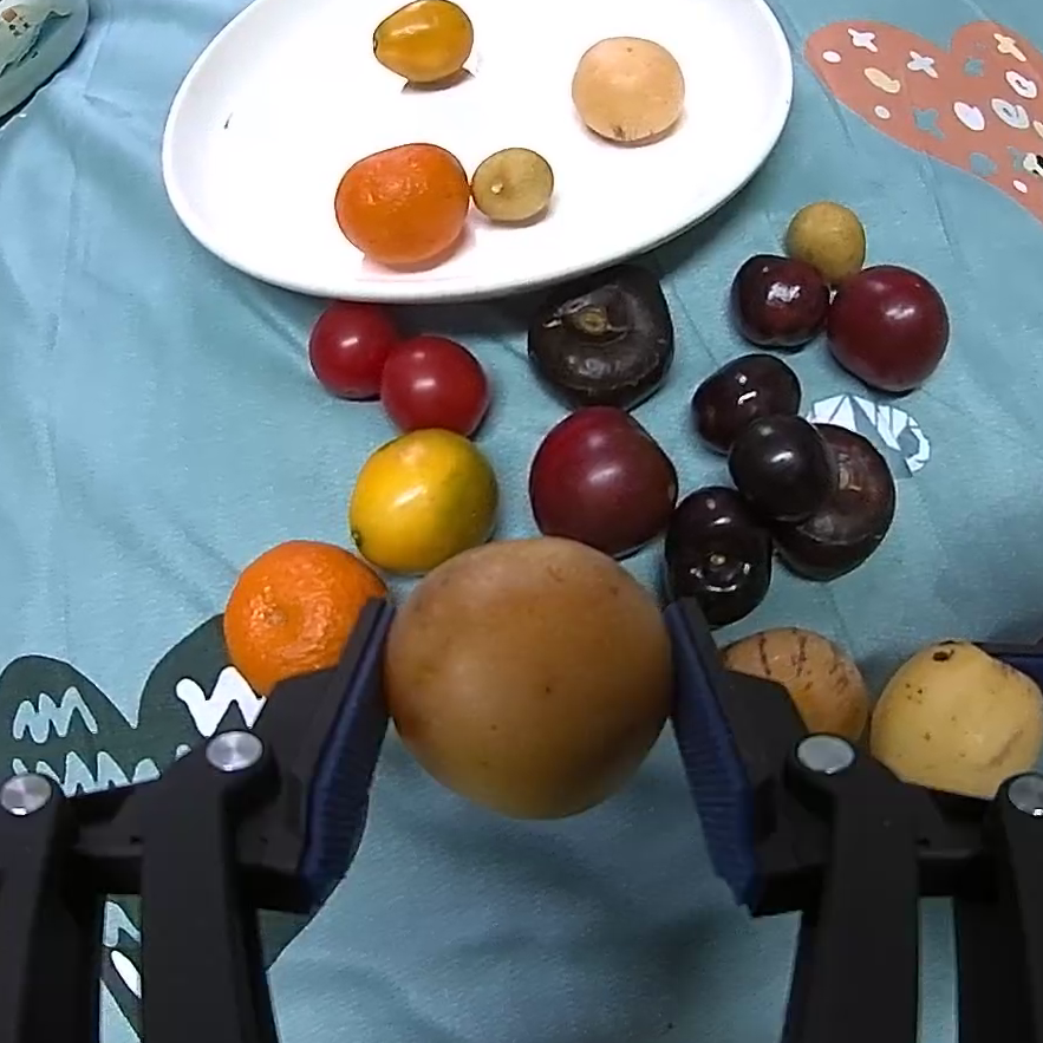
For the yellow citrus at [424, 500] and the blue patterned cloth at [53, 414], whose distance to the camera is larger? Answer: It's the blue patterned cloth.
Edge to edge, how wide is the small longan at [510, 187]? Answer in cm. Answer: I'd estimate 2.7 cm.
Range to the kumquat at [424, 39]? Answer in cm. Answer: 26.1 cm or so.
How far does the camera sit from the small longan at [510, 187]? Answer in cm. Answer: I'd say 22.6 cm.
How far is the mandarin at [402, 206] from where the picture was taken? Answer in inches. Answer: Depth: 8.5 in.
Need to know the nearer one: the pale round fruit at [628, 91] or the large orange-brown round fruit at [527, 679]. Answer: The large orange-brown round fruit sits closer.
